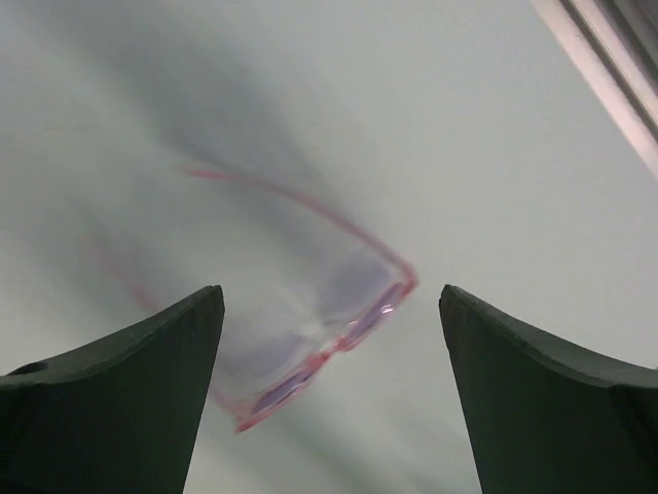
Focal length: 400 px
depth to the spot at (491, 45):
229 millimetres.
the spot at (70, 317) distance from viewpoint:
264 millimetres.
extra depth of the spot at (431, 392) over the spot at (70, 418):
221 millimetres.
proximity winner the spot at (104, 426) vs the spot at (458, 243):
The spot at (104, 426).
